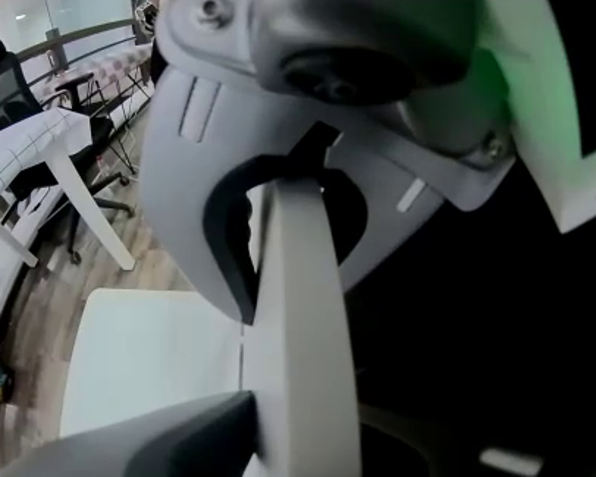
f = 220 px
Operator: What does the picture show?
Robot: A close-up of a grey and black gripper around a pale bar, with an office-like room behind it.
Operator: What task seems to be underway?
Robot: The gripper seems to be holding or grasping a pale, bar-shaped part.
Operator: I want to know how far pixel (360,239) is from the camera. Answer in meters. Leave out the unit.
Robot: 0.101
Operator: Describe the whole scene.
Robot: A grey gripper with black inner edges fills much of the view, closed around a long pale bar. To the left are a white flat surface, a white table, dark office chairs and a wood-look floor. The right side is mostly black, with a green glow on a pale part near the top.
